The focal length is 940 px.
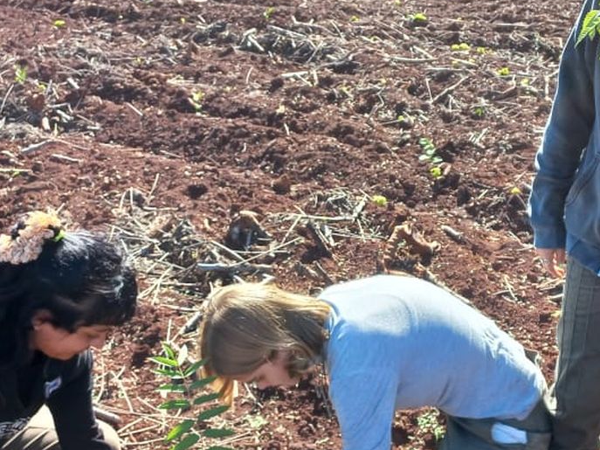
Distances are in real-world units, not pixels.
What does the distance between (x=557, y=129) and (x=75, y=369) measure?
61.1 inches

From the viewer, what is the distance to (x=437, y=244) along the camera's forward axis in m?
4.56

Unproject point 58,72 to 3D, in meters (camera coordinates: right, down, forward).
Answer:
(-1.73, -1.09, 6.94)

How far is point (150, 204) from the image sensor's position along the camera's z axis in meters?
4.98

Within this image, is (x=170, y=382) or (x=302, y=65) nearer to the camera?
(x=170, y=382)

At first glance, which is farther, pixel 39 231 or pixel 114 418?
pixel 114 418

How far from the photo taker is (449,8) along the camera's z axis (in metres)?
8.70

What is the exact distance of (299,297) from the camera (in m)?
2.49

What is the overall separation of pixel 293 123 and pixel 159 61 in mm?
1701

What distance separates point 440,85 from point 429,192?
69.3 inches

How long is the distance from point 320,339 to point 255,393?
1.16m

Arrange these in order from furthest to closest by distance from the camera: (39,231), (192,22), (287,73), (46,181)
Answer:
(192,22), (287,73), (46,181), (39,231)

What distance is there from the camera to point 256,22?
820cm

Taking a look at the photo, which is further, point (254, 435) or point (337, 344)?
point (254, 435)

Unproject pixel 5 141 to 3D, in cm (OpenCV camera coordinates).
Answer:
(-179, -51, 589)

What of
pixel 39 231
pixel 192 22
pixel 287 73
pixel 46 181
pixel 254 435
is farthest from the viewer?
pixel 192 22

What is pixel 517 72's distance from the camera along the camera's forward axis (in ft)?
22.6

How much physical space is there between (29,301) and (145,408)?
4.25 ft

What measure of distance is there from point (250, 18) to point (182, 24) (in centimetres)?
58

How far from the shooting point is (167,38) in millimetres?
7868

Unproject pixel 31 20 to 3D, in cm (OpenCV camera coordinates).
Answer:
(-236, -180, 851)

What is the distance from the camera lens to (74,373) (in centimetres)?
269

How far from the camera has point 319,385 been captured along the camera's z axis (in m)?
3.53
